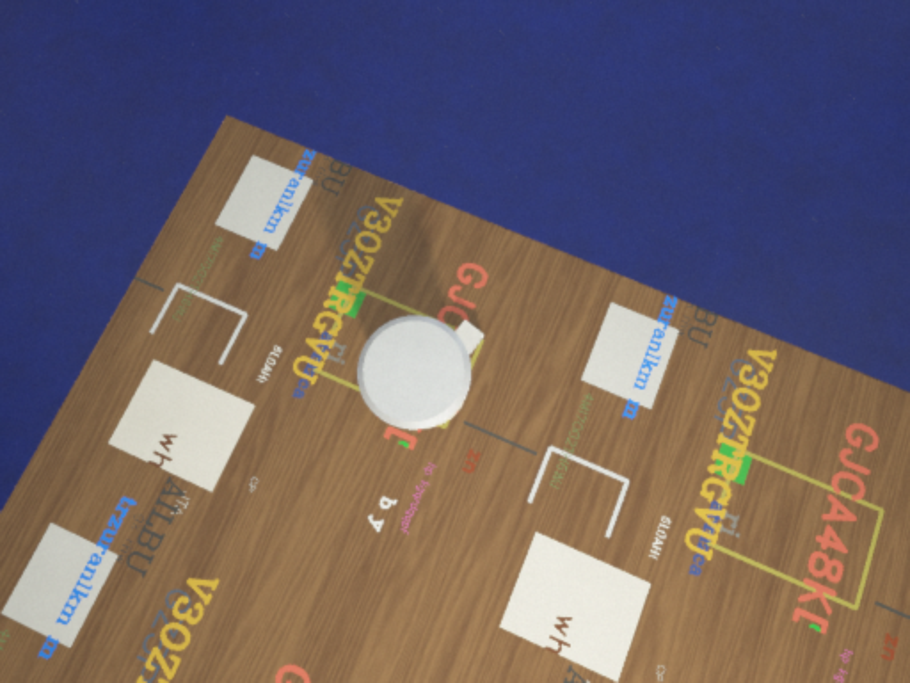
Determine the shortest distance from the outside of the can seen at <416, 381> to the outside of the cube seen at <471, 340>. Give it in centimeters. around 0.8 cm
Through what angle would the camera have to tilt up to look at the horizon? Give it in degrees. around 80 degrees
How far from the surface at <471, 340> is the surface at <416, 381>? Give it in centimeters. around 11.6 cm
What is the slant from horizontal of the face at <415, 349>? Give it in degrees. around 0 degrees
